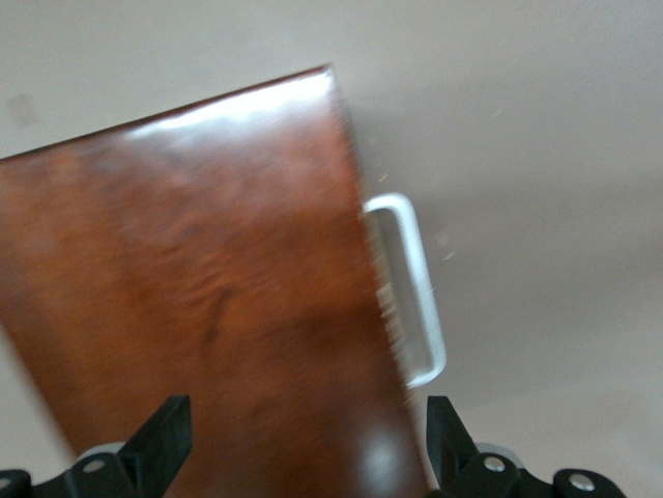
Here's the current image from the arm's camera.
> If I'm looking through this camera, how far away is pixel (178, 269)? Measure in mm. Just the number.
257
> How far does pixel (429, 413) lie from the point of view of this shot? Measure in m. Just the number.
0.142
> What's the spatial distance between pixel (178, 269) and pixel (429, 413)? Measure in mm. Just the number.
183
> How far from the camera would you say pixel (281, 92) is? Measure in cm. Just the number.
23.2
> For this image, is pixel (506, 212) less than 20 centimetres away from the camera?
no
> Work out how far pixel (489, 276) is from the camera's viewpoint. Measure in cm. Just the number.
48.6
